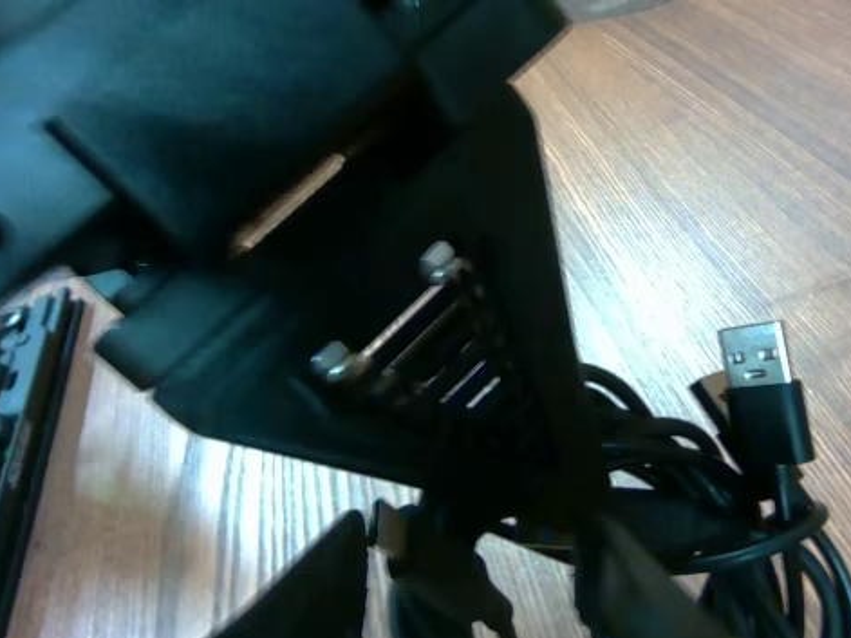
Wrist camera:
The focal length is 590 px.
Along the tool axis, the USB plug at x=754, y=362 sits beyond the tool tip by 3.0 centimeters.
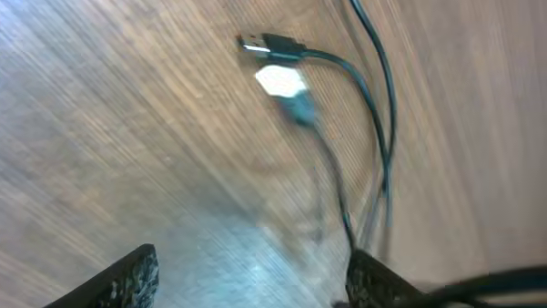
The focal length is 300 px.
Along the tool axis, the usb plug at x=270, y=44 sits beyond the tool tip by 8.7 centimeters.
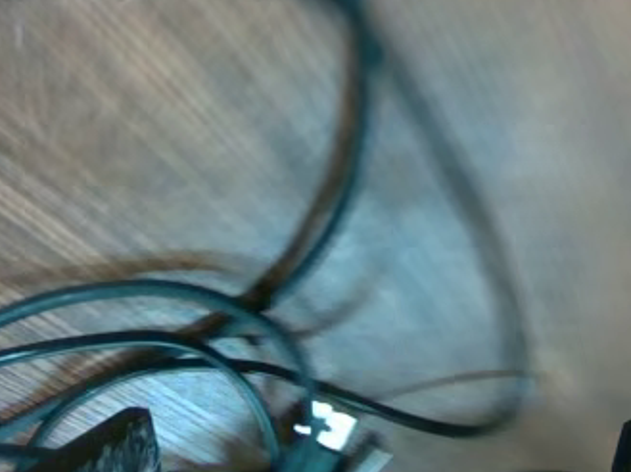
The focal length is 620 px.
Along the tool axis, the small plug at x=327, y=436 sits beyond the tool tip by 7.4 centimeters.
